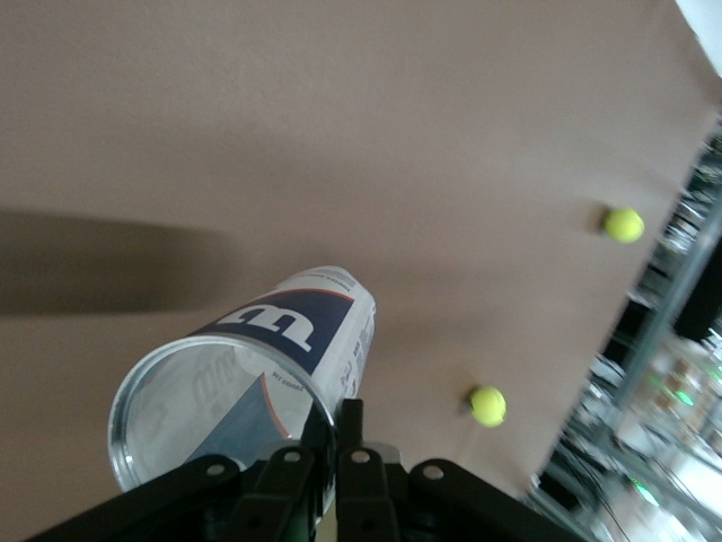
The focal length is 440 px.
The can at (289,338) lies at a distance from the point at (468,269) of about 0.535 metres.
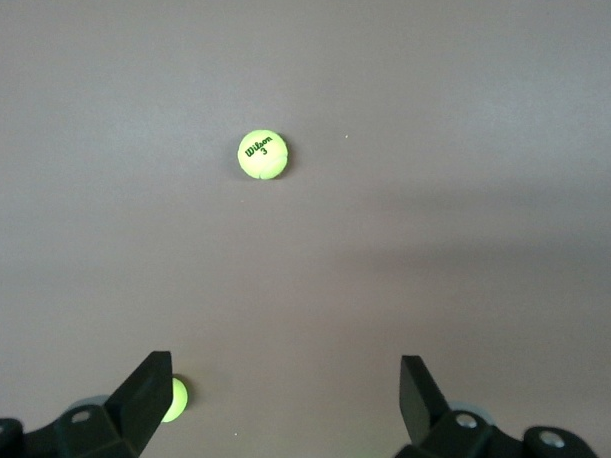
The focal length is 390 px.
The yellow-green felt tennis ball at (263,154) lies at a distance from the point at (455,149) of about 0.282 metres.
